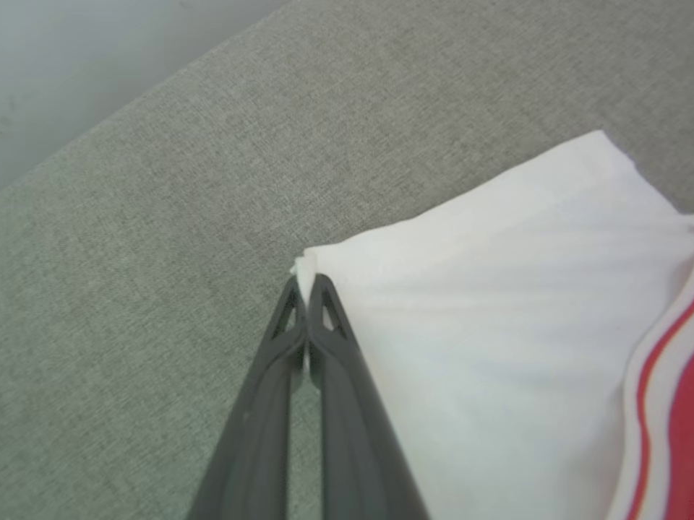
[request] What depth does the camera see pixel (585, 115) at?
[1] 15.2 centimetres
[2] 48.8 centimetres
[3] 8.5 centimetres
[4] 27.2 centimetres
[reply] 1
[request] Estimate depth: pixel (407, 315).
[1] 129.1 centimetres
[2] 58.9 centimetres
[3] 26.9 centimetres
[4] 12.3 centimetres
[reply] 4
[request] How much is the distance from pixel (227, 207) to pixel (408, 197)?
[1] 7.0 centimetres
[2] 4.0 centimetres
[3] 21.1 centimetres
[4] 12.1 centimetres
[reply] 1
